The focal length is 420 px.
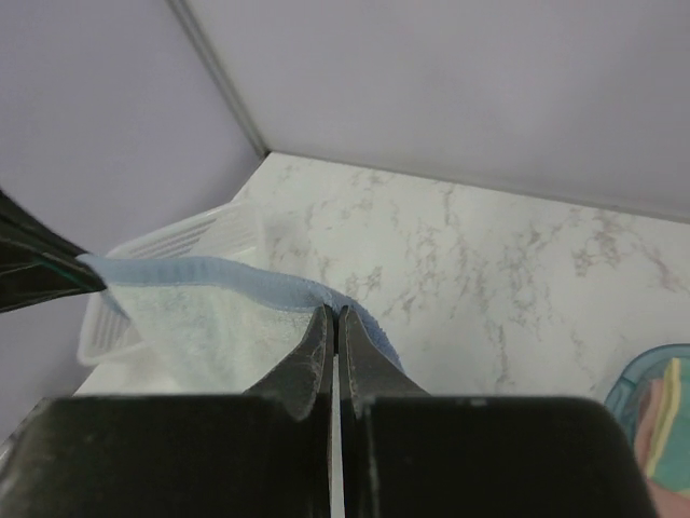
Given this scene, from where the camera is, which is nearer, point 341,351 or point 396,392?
point 396,392

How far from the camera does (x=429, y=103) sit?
0.710 m

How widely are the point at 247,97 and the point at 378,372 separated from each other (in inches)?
38.37

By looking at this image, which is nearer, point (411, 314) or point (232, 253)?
point (411, 314)

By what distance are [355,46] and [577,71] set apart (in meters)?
0.341

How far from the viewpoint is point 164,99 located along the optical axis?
2.797 feet

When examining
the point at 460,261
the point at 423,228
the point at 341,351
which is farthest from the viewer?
the point at 423,228

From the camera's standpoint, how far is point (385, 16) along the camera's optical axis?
627 mm

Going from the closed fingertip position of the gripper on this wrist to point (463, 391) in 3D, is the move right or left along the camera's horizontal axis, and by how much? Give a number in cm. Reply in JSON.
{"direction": "right", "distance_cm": 16.7}

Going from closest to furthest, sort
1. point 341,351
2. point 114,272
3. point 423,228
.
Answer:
point 341,351 < point 114,272 < point 423,228

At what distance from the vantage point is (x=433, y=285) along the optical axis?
0.690m

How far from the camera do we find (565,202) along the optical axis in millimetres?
705

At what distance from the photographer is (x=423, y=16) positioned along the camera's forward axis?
1.964 feet

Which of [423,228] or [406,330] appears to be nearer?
[406,330]

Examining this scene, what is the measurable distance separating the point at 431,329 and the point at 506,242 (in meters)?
0.198

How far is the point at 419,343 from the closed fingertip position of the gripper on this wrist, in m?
0.515

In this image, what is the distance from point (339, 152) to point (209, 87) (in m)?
0.319

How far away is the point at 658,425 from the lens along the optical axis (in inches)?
17.17

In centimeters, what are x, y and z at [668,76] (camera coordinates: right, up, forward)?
(39.1, 22.1, 50.1)

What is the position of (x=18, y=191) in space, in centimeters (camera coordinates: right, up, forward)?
(-53.8, 11.4, 69.2)

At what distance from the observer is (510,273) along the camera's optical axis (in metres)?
0.660

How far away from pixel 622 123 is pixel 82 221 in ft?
2.975

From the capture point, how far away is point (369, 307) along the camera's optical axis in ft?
2.307

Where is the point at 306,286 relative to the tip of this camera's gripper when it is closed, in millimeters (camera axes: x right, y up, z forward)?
(-11, 11, 7)

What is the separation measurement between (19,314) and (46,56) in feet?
1.442

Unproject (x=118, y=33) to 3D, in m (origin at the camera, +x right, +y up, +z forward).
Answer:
(-0.403, 0.405, 0.747)

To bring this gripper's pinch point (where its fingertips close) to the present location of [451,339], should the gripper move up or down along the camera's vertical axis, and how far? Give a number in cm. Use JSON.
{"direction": "down", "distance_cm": 9.7}
